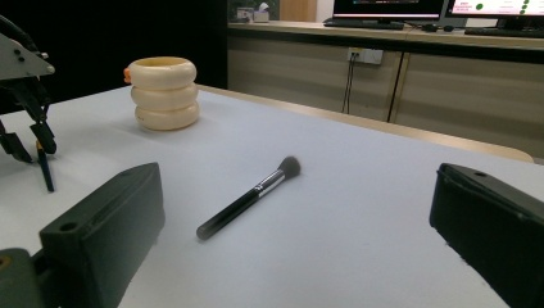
- the ringed cream holder seen at <162, 94>/the makeup brush seen at <249, 195> closer to camera: the makeup brush
- the ringed cream holder seen at <162, 94> width across: 4in
- Distance (the ringed cream holder seen at <162, 94>, the makeup brush seen at <249, 195>): 9in
